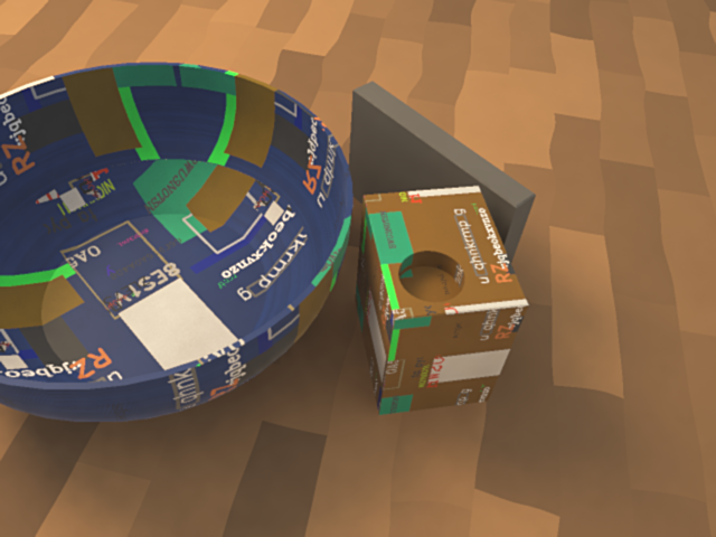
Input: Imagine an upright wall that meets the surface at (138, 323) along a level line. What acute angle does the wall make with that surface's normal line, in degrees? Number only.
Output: 0
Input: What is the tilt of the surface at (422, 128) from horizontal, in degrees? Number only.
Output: 0
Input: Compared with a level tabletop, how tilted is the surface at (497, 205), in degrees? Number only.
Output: 90
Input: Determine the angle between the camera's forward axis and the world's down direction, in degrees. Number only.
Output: 40
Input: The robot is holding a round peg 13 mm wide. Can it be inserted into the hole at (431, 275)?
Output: Yep
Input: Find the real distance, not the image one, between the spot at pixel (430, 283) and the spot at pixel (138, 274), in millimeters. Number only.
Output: 163
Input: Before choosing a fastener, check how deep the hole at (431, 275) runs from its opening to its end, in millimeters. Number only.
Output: 10
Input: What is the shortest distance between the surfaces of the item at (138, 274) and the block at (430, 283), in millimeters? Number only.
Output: 5
